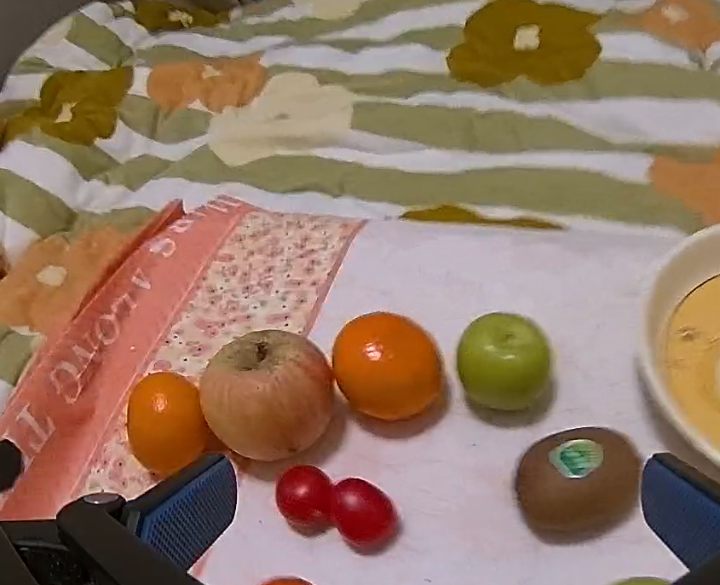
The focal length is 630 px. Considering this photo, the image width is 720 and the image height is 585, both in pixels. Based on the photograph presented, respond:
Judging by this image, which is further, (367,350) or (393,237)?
(393,237)

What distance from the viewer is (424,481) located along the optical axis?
324 mm

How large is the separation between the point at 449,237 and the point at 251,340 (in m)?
0.18

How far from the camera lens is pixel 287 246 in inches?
19.12

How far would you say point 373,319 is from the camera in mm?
349

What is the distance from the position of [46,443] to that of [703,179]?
74.3 cm

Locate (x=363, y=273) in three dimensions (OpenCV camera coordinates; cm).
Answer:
(0.2, -1.4, 44.7)

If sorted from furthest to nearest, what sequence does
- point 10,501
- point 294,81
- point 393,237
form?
1. point 294,81
2. point 393,237
3. point 10,501

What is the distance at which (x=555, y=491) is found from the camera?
268mm

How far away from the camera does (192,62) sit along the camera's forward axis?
3.741 ft

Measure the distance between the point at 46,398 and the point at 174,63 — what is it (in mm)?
920

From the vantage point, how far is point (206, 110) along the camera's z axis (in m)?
1.05

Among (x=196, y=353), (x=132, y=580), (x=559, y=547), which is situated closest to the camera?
(x=132, y=580)

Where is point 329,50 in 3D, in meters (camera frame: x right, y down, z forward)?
(-0.062, -0.437, 1.096)

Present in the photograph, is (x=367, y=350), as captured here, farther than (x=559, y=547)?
Yes

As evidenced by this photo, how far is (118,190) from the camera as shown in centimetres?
99.4

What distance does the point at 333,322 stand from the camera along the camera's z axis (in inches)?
16.55

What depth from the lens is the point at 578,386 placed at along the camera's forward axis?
0.34 m

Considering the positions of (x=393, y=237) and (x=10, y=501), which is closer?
(x=10, y=501)

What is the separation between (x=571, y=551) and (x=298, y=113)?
84.7 centimetres

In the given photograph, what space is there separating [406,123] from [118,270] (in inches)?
20.98

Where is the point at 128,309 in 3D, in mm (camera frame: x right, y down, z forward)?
(-178, 12, 464)

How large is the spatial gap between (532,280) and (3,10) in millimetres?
1391
